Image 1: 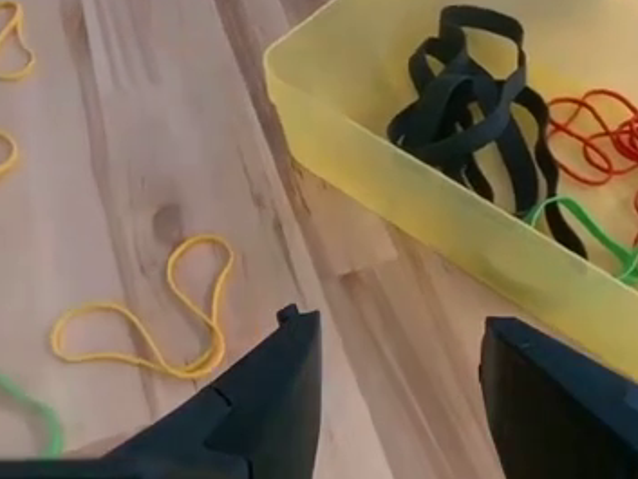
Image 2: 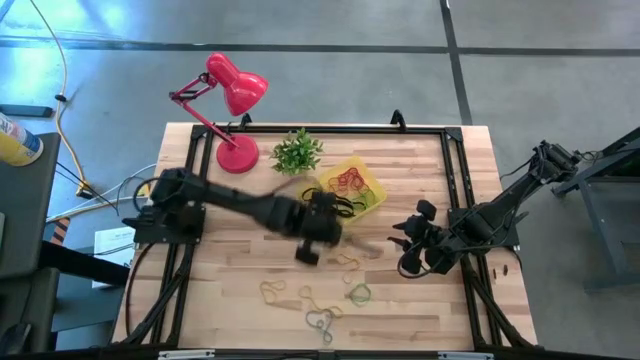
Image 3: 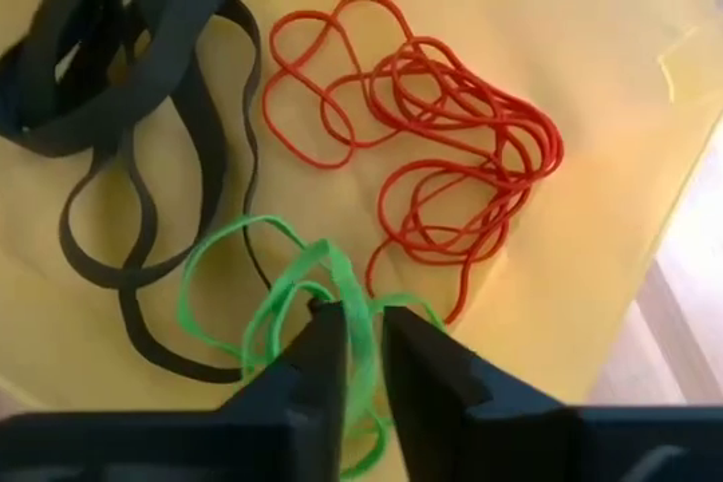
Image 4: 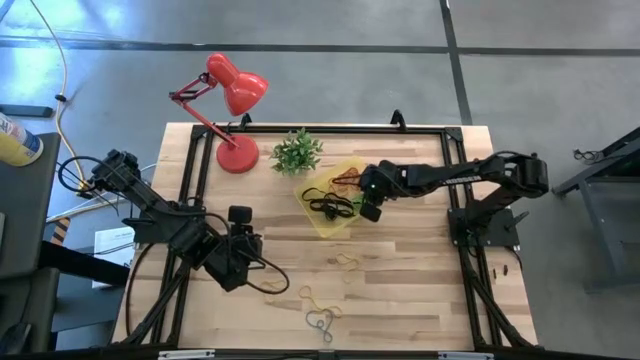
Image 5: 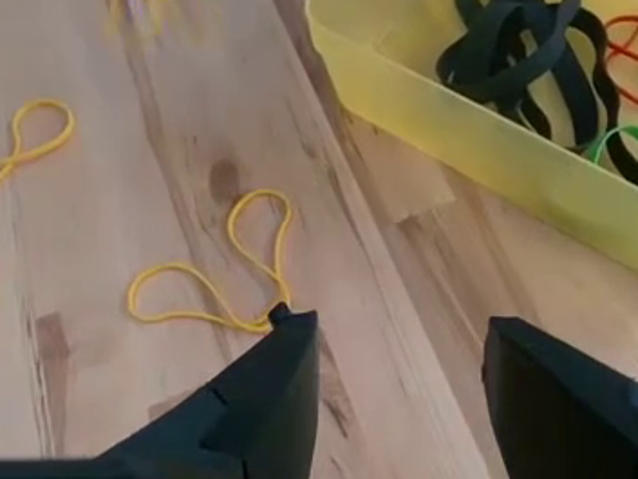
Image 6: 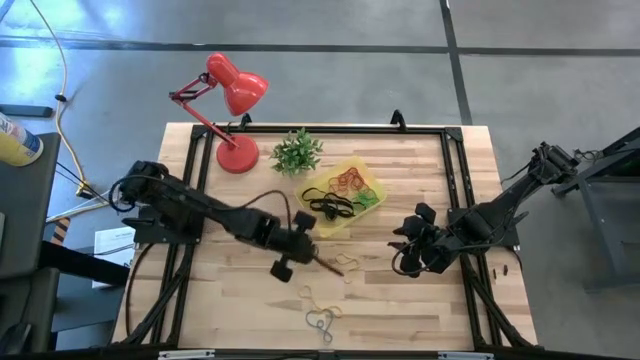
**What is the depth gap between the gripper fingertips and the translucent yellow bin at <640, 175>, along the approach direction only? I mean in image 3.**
9.2 centimeters.

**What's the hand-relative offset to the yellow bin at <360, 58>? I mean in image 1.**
Left by 0.6 centimeters, up by 2.6 centimeters, forward by 29.8 centimeters.

